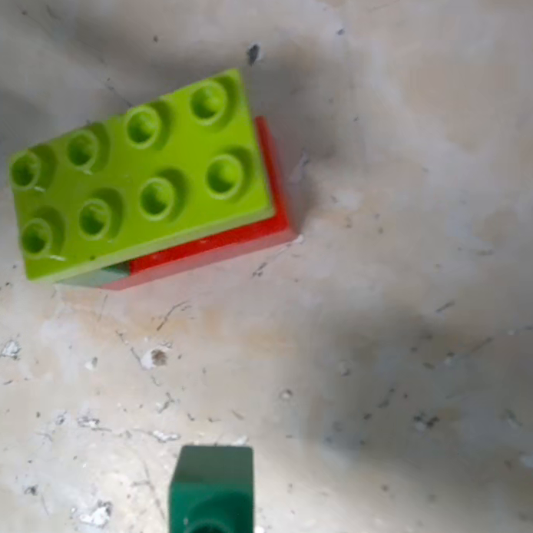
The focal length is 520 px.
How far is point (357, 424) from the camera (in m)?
0.149
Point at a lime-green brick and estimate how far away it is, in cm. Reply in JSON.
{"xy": [147, 180], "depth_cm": 11.4}
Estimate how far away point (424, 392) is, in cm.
14.5
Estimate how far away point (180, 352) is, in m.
0.166
